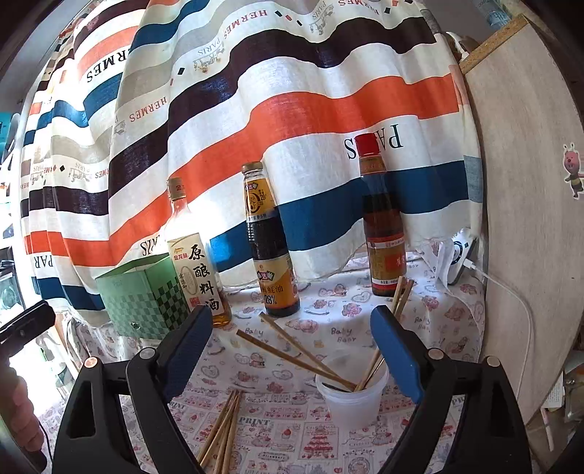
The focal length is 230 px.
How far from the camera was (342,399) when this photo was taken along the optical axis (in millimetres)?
213

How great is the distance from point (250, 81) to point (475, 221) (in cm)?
37.6

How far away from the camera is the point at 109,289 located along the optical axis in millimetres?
308

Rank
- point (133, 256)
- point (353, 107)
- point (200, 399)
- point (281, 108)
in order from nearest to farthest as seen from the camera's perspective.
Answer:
point (281, 108), point (353, 107), point (200, 399), point (133, 256)

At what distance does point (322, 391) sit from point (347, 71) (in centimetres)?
46.4

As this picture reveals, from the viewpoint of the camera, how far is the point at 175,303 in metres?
0.346

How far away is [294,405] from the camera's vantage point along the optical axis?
0.307m

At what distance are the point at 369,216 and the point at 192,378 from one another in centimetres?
43.8

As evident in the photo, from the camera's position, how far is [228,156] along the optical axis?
0.330m

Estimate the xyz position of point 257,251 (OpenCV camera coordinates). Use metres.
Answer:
(-0.052, 0.008, 0.329)

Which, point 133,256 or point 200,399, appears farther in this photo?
point 133,256

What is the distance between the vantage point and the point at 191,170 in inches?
13.10

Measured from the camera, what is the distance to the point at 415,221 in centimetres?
28.7

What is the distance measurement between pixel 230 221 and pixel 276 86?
221 mm

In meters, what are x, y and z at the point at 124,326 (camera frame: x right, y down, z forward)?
(-0.328, 0.157, 0.327)

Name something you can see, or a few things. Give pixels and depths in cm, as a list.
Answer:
- tabletop (299, 430): 25.0 cm
- plastic cup (352, 401): 20.9 cm

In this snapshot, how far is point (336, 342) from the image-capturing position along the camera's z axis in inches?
11.93

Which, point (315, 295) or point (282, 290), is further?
point (315, 295)
